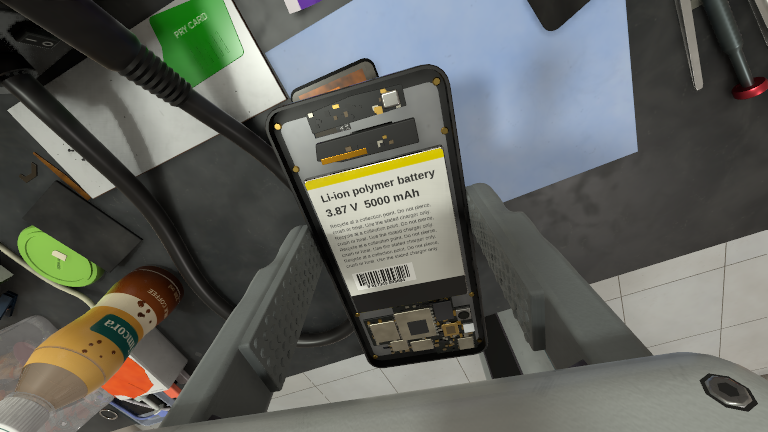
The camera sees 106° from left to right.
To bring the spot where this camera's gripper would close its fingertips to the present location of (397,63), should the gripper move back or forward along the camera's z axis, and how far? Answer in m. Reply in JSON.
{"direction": "forward", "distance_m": 0.070}

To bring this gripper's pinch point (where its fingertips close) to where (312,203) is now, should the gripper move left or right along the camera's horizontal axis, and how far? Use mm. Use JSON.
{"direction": "left", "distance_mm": 37}

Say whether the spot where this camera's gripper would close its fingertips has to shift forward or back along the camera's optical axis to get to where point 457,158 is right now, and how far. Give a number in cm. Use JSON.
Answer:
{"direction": "back", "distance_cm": 2.6}

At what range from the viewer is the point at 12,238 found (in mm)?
297

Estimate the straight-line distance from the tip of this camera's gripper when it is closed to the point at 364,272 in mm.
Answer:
30

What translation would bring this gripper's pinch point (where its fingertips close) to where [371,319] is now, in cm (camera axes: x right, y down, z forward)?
(-1.0, 5.8, 2.3)

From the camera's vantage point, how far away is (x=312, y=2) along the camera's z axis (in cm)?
20.0

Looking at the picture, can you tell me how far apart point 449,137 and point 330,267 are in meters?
0.09

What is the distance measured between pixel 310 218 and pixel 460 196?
0.07 meters

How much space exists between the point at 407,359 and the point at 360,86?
0.16 m

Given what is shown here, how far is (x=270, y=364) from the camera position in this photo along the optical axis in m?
0.09

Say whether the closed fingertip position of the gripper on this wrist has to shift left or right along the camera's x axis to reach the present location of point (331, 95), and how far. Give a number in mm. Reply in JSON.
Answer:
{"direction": "left", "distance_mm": 23}

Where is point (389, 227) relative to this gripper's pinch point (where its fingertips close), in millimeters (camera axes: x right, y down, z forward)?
(0, 3, -10)

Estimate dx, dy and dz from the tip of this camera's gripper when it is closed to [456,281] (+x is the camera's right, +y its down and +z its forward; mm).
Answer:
(35, 32, 4)

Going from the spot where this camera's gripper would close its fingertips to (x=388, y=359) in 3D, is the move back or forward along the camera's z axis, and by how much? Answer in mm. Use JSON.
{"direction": "forward", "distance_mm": 41}

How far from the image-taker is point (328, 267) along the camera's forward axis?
14.8 cm

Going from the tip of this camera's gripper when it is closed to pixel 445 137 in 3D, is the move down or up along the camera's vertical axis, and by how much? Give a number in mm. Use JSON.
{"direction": "up", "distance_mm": 35}

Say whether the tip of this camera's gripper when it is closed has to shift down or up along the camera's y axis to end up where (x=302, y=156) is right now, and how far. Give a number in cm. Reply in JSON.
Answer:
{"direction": "up", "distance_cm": 2.8}

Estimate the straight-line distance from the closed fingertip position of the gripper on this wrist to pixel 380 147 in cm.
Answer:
4.0

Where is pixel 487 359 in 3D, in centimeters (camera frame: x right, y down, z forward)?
(29.1, 40.4, 81.4)
